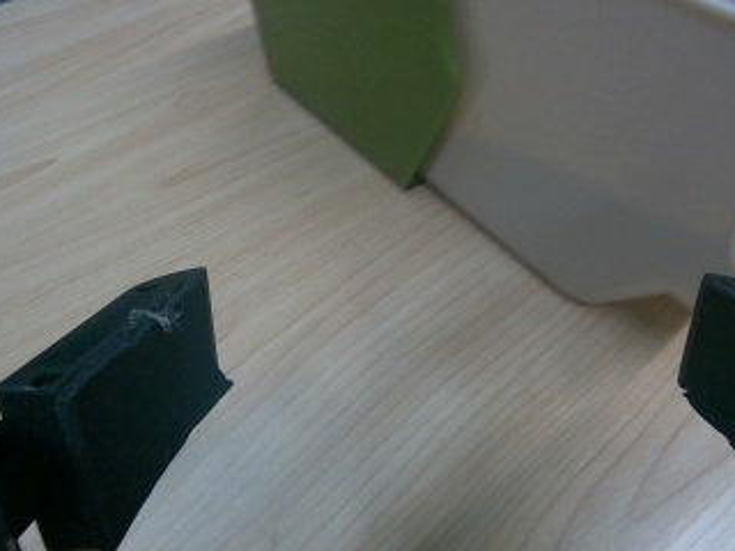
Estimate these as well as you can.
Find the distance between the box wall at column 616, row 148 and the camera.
That's 12.7 centimeters.

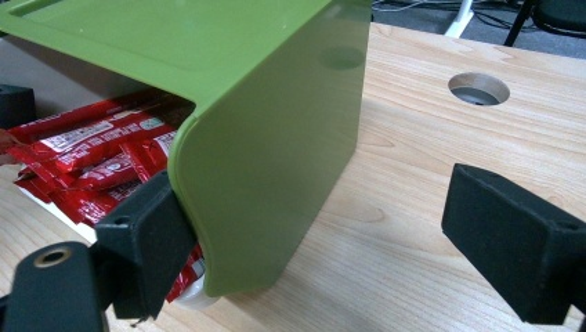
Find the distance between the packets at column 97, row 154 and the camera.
That's 12.9 centimeters.

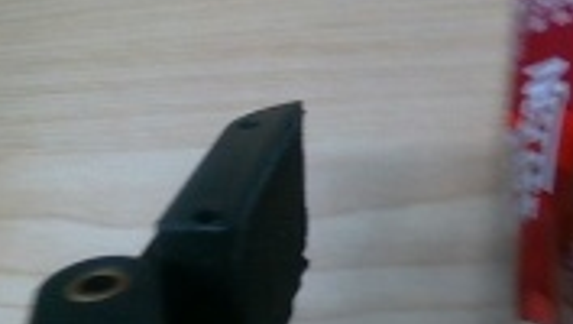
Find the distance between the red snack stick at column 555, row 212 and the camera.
That's 12.3 centimeters.

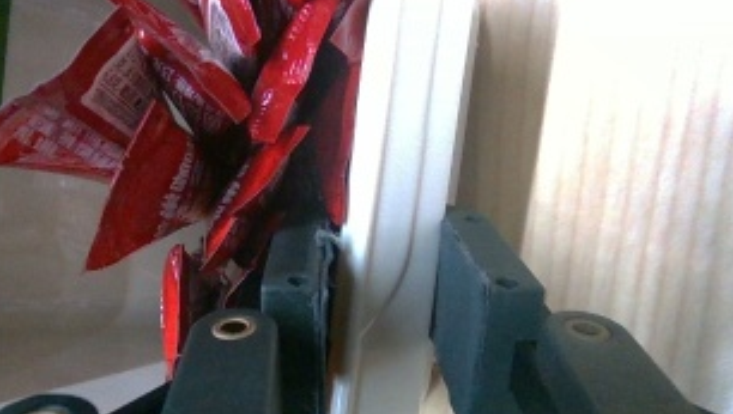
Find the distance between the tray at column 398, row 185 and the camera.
That's 9.3 centimeters.

